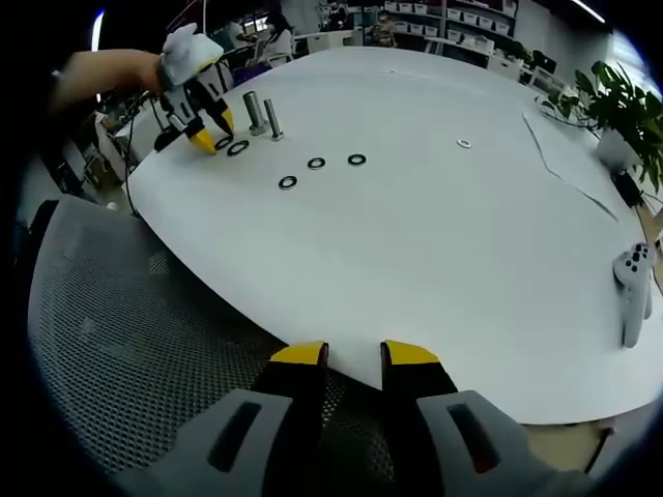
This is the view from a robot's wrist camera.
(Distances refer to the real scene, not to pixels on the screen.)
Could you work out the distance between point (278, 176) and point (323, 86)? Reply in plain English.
The distance separating point (278, 176) and point (323, 86) is roughly 31.3 cm.
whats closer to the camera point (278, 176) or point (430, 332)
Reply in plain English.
For point (278, 176) versus point (430, 332), closer to the camera is point (430, 332).
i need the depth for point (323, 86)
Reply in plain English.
Measured from the camera, point (323, 86) is 37.7 cm away.
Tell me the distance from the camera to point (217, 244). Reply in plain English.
Point (217, 244) has a depth from the camera of 17.9 cm.
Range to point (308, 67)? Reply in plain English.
The distance from the camera to point (308, 67) is 52.1 cm.
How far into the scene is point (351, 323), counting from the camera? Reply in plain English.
In camera coordinates, point (351, 323) has a depth of 13.6 cm.
